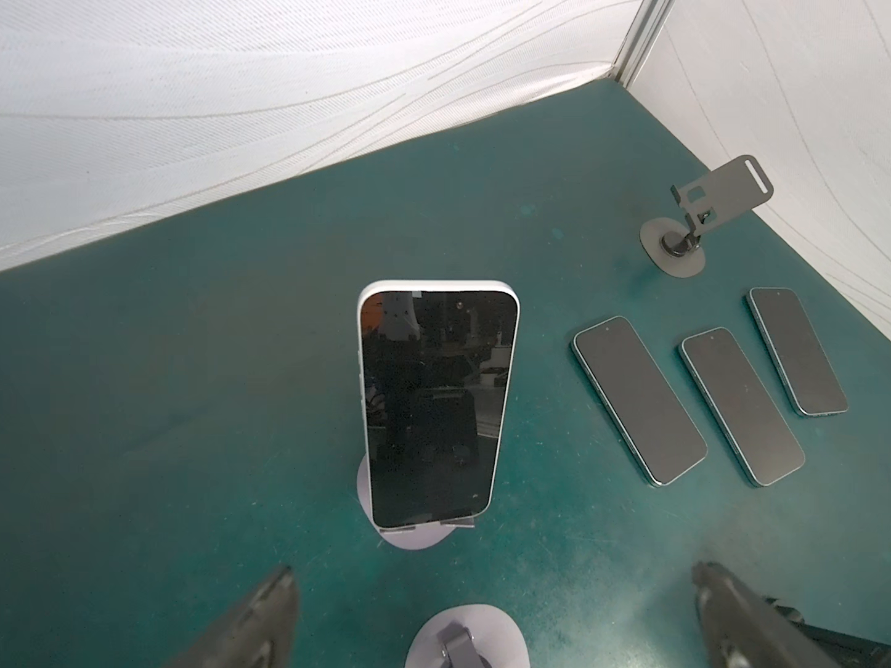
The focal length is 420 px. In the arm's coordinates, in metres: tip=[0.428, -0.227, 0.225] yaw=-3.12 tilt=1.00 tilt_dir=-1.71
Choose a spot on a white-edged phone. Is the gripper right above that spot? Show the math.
White-edged phone: pixel (437, 411)
Where the gripper would land: (418, 601)
Offset right in the image ~ -0.008 m (measured parallel to the ground, though from here the point appears right of the landing spot)
Offset up in the image ~ 0.076 m
Image right, in the arm's axes = (cos(yaw), sin(yaw)) = (cos(-3.12), sin(-3.12)) = (-1.000, -0.022)
Image up, in the arm's axes = (-sin(yaw), cos(yaw)) = (0.022, -1.000)
Move = offset right * image right + offset up * image up = -0.008 * (-1.000, -0.022) + 0.076 * (0.022, -1.000) = (0.010, -0.076) m
Target = tip + move = (0.428, -0.227) + (0.010, -0.076) = (0.438, -0.303) m
Distance to move = sqrt(0.010**2 + (-0.076)**2) = 0.077 m
Lined up (within 0.02 m)? 0.077 >= 0.02, so no
